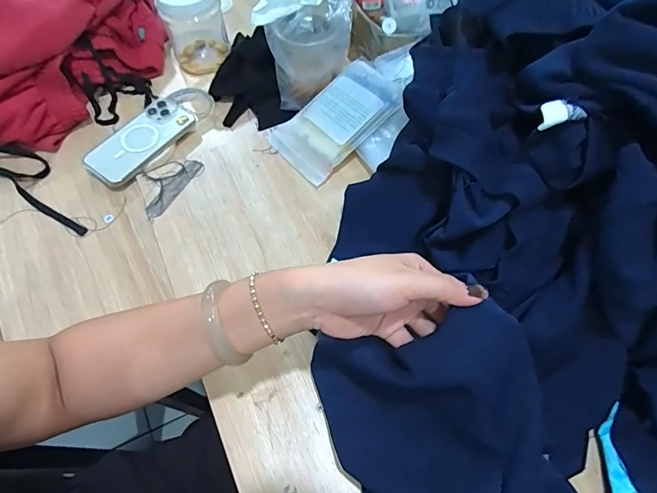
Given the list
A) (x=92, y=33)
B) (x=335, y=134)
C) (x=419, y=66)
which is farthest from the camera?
(x=92, y=33)

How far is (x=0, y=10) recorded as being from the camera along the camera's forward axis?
0.561m

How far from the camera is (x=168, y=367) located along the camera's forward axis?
0.311 metres

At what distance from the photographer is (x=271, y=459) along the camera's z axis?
0.394 meters

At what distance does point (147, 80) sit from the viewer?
699 mm

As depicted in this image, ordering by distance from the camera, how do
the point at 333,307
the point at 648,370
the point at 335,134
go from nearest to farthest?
the point at 333,307, the point at 648,370, the point at 335,134

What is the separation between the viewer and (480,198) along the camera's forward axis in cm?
40.0

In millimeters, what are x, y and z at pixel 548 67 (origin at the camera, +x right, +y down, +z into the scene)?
(192, -156, 359)

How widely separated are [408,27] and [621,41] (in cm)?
36.4

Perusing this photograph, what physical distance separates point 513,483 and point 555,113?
29.1 cm

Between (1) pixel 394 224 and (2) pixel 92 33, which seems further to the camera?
(2) pixel 92 33

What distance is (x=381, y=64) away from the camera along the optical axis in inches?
23.29

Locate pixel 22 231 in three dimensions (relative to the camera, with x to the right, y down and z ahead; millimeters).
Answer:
(-415, -20, 555)

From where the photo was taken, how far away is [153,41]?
2.253ft

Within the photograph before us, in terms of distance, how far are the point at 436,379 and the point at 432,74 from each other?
314 millimetres

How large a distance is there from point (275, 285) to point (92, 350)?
0.145 metres

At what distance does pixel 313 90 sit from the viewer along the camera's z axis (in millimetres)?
610

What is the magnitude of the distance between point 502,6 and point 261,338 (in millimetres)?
373

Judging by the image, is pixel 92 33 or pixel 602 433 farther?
pixel 92 33

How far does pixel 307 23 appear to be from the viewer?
536 millimetres

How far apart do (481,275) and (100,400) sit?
347 mm

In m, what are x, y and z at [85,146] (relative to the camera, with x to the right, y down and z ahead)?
(-0.376, -0.155, 0.634)

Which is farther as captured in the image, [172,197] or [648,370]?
[172,197]
